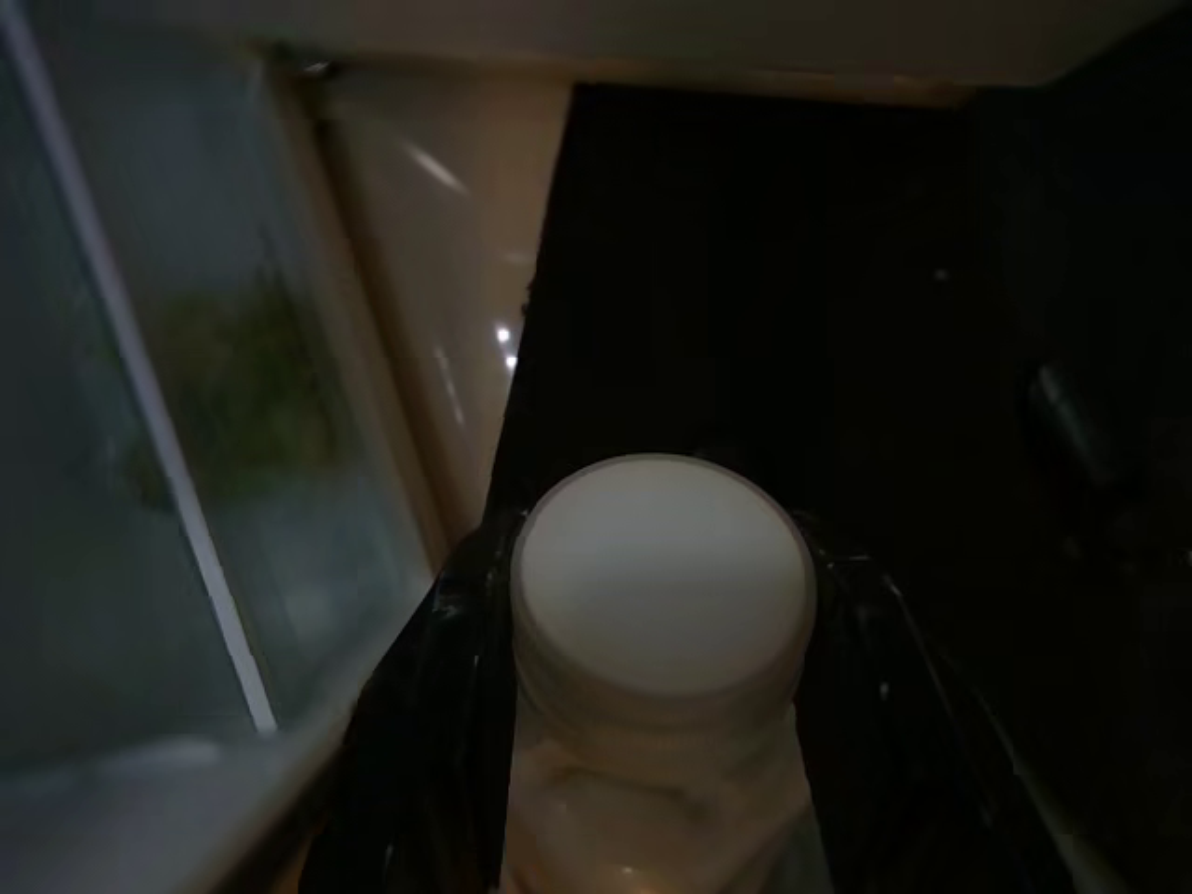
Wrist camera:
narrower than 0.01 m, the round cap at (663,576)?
no

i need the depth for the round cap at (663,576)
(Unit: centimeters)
around 8.3 cm

